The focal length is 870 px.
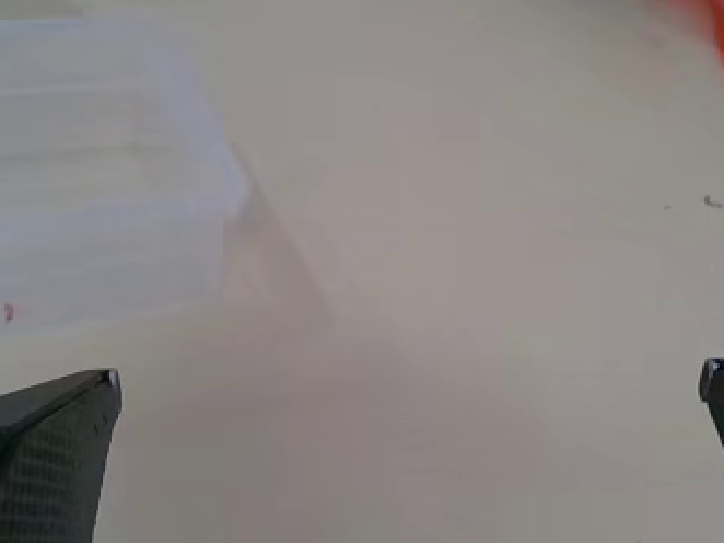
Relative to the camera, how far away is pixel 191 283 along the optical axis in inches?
9.91

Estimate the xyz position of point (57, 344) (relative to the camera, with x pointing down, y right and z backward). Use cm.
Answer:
(2.1, -8.6, -24.0)

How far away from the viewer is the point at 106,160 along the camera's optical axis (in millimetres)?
303

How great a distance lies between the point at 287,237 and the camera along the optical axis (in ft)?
0.96

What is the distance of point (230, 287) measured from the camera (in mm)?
271

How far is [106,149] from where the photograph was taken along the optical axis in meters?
0.31

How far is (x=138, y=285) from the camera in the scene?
0.794 feet

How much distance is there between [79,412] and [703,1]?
532mm

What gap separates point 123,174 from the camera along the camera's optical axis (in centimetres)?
30.0

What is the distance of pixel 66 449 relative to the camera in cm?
8.5

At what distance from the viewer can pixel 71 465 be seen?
0.282ft

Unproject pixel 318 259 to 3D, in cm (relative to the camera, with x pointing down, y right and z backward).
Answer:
(-0.4, -1.5, -28.9)

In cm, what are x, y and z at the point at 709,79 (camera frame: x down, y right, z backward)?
(-10.1, 18.4, -45.9)
